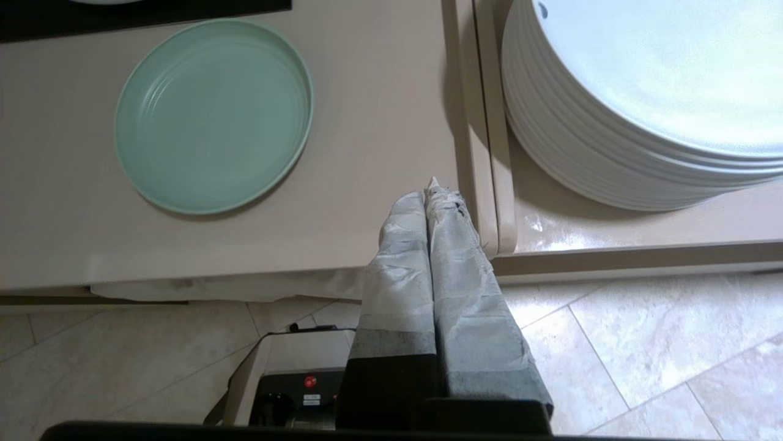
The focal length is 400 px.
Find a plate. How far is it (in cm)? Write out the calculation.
Location: (215, 113)
Opposite edges: (127, 175), (301, 59)
Size in pixels = √((301 − 127)² + (175 − 59)²) = 209 px
True size ≈ 18.5 cm
Distance = focal length × true size ÷ size in pixels = 400 × 18.5 ÷ 209 = 35.4 cm
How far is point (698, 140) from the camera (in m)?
0.20
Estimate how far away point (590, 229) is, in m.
0.32
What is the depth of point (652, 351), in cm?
110.9
